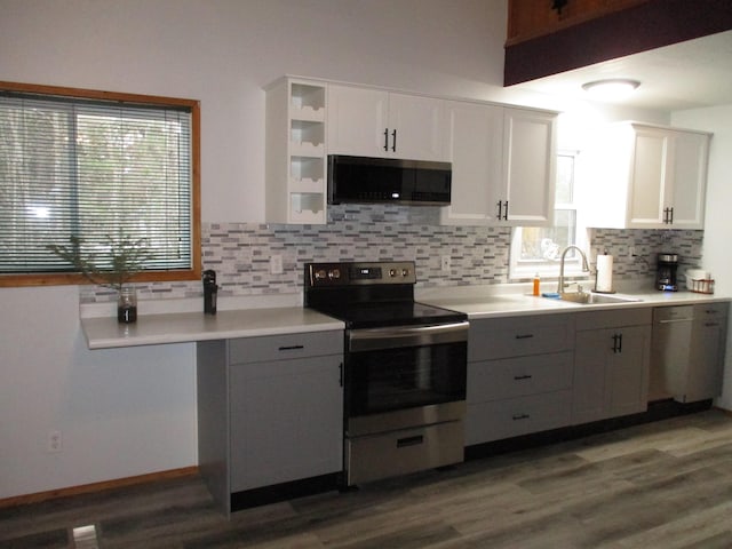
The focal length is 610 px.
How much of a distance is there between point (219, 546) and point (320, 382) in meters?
0.84

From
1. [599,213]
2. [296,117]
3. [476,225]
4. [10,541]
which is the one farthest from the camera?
[599,213]

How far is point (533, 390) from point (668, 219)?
1981 mm

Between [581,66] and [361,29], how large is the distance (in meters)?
1.33

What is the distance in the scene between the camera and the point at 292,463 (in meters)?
2.95

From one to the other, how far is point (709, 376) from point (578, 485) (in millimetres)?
1954

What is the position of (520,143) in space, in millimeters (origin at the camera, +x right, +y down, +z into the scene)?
(990, -837, 3869)

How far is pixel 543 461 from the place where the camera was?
3.62 meters

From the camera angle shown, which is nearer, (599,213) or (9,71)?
(9,71)

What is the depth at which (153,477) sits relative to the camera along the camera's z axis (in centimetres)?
326

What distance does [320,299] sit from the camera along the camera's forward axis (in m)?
3.54

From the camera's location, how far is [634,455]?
375 centimetres

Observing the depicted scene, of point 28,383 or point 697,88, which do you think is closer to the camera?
point 28,383

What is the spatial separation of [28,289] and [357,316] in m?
1.61

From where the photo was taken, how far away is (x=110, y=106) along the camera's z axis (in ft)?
10.0

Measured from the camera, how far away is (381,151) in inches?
133

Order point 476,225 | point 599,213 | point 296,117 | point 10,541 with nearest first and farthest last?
point 10,541 < point 296,117 < point 476,225 < point 599,213

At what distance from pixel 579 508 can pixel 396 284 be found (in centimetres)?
160

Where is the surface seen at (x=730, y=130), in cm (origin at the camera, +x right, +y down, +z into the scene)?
(278, -109, 462)

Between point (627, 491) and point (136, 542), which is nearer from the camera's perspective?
point (136, 542)

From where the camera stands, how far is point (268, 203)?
3.38 m

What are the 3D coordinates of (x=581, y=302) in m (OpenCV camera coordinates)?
(1.57, 0.20, 4.40)

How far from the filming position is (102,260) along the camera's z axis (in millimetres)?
3082
